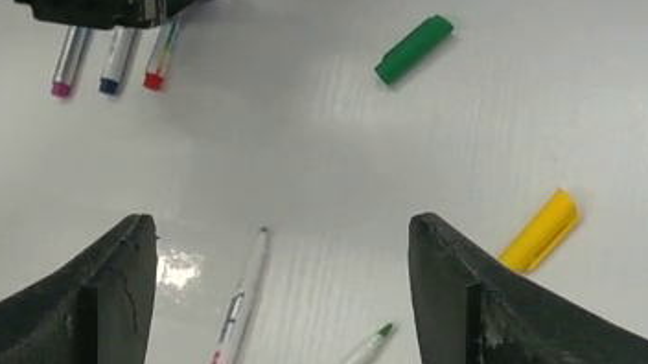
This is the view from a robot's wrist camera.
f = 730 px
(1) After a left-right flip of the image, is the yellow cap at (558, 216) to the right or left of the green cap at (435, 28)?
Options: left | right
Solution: left
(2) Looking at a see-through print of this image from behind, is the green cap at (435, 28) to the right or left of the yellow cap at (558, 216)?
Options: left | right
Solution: right
